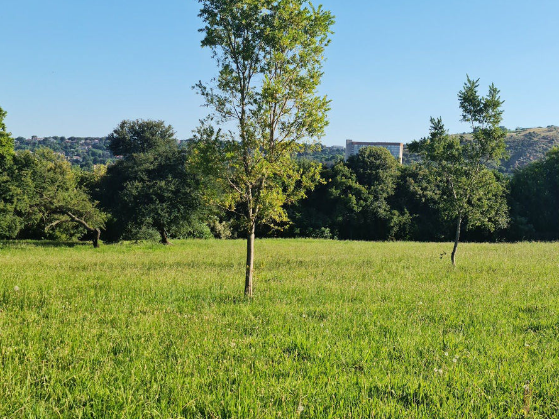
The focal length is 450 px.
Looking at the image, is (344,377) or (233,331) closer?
(344,377)

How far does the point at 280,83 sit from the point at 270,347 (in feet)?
24.8

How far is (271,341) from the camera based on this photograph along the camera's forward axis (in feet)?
23.0

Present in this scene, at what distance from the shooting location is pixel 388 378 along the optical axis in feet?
17.7

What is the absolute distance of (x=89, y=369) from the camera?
5.46m

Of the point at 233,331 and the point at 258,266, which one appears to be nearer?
the point at 233,331

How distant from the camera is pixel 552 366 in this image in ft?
20.2

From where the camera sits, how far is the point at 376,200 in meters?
58.7

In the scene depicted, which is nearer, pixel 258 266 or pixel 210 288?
pixel 210 288

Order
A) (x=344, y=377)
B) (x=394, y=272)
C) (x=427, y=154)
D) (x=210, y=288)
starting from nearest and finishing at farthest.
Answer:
1. (x=344, y=377)
2. (x=210, y=288)
3. (x=394, y=272)
4. (x=427, y=154)

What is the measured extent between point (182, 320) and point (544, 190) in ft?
196

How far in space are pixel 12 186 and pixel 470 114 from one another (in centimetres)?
2853

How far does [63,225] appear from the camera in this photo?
4253 cm

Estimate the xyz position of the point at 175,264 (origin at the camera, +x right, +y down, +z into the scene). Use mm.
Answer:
(-5389, 2838, 22989)

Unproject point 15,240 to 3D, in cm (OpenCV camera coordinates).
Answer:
(-2317, 279, 3863)

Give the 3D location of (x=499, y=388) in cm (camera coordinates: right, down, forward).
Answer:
(257, 211, 534)

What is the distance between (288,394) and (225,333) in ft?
9.27

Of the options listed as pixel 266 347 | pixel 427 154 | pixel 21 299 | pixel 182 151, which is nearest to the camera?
pixel 266 347

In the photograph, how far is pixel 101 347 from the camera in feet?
21.1

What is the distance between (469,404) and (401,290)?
25.8 feet

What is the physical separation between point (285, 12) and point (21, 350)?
31.1 feet

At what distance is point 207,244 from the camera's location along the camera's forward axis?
40827mm

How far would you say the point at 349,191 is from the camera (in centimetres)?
5930
